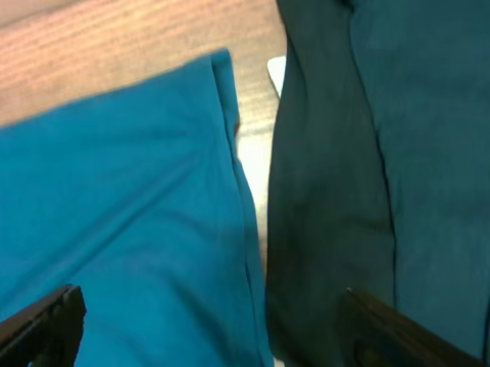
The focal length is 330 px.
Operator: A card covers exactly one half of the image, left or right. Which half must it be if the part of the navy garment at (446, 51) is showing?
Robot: left
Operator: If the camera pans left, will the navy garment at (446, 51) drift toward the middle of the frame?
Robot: no
